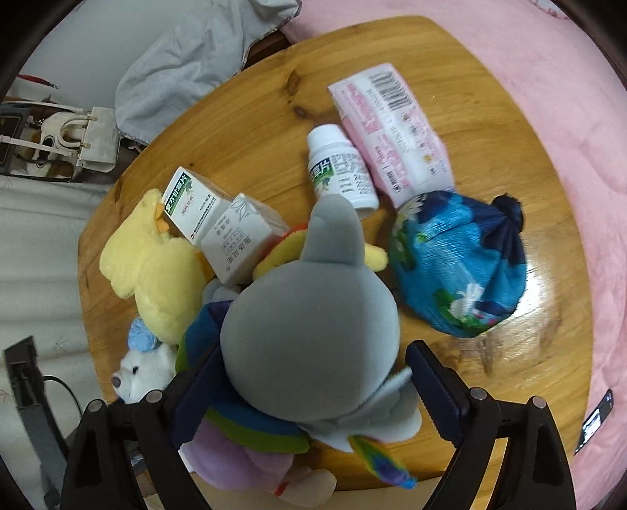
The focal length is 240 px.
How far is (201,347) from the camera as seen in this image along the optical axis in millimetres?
93

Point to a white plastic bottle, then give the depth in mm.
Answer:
[340,169], 112 mm

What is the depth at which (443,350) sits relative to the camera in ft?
0.401

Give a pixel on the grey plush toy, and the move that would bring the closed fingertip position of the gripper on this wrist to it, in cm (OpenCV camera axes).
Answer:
(310, 334), offset (-0.4, -1.7, -4.7)

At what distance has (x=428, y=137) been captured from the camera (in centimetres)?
9.9

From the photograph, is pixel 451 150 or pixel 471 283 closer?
pixel 471 283

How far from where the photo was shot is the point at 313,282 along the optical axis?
0.280ft

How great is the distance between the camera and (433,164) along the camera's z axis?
0.103m

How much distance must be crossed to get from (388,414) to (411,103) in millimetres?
151

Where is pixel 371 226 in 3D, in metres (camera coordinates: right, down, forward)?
(0.031, -0.029, 0.136)

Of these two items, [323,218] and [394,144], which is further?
[394,144]

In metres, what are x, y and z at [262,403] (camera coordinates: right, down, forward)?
(-0.021, 0.049, 0.083)

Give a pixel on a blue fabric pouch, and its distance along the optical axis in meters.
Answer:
(458, 270), 0.088 meters

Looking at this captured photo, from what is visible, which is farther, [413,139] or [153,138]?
[153,138]

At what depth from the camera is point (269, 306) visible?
0.280 feet

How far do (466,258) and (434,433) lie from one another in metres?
0.117

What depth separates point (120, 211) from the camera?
9.01 inches

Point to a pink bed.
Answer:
[567,137]

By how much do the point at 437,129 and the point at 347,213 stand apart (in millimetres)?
107

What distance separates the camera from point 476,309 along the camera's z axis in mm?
85

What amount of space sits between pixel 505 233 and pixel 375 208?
0.068 metres

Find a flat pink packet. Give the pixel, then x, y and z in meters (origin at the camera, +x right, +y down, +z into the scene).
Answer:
(392, 130), at (0.038, -0.074, 0.101)
